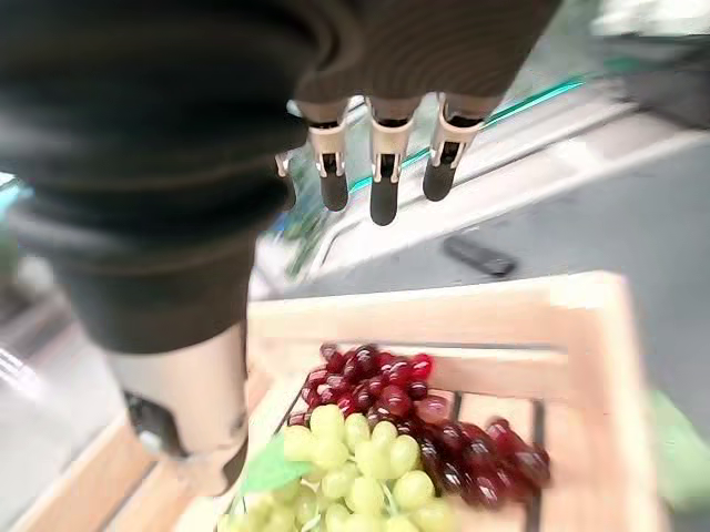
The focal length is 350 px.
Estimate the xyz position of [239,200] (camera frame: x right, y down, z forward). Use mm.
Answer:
(-17, -14, 60)

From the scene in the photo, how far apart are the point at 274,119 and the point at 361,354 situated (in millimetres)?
281

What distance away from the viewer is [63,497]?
290 mm

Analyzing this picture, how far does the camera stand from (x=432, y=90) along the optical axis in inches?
3.00

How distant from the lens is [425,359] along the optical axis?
296 mm

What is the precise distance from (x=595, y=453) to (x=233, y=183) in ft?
0.853

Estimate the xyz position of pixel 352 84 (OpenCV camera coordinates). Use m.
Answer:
(0.003, -0.040, 0.070)

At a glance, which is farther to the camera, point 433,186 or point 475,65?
point 433,186

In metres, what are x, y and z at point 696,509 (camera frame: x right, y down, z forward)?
(0.187, 0.120, 0.176)

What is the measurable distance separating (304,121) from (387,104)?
0.228 feet

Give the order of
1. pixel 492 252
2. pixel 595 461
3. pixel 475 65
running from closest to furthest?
pixel 475 65, pixel 595 461, pixel 492 252

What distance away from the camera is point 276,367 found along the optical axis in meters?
0.439

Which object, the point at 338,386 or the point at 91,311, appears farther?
the point at 338,386

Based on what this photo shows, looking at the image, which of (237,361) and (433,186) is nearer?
(237,361)

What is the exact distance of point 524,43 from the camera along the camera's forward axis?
66mm

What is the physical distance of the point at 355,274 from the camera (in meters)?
0.708

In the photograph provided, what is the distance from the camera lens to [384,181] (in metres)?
0.168

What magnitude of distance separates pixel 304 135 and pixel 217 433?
0.066 metres

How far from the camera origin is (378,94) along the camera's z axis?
7.5 centimetres

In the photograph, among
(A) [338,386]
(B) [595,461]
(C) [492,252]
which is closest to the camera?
(B) [595,461]

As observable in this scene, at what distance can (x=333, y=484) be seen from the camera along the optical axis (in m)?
0.237
